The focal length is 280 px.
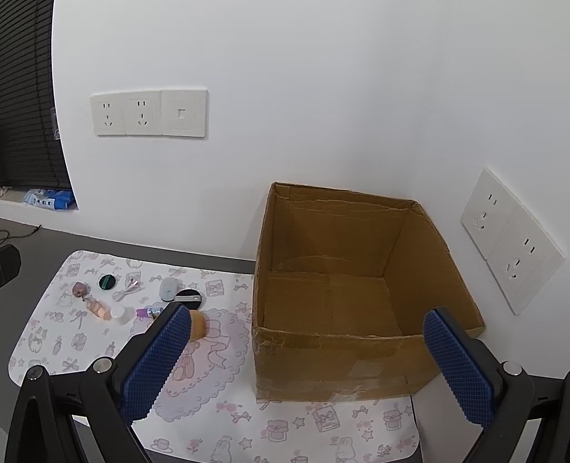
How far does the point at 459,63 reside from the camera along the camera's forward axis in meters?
0.312

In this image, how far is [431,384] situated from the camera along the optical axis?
34.9 centimetres

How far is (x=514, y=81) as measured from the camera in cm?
21.2

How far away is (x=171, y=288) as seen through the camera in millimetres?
543

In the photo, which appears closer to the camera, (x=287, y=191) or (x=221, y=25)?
(x=221, y=25)

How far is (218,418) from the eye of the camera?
0.358m

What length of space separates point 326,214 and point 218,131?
248mm

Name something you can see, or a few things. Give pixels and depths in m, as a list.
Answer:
- patterned white mat [223,421]: 0.355 m
- open cardboard box [341,258]: 0.584 m

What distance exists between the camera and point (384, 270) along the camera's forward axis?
0.594 metres

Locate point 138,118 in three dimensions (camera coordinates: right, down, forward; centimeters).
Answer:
(-27.4, -20.6, 43.7)

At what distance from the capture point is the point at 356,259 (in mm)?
582

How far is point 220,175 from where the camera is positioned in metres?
0.513

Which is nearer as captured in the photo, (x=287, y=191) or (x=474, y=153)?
(x=474, y=153)

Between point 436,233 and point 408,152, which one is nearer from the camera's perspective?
point 436,233

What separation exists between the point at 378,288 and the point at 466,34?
0.525 meters

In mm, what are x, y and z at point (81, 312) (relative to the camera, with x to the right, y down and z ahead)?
(-435, 172, 460)

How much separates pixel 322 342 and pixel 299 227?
304mm

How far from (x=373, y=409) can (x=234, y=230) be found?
0.444 metres
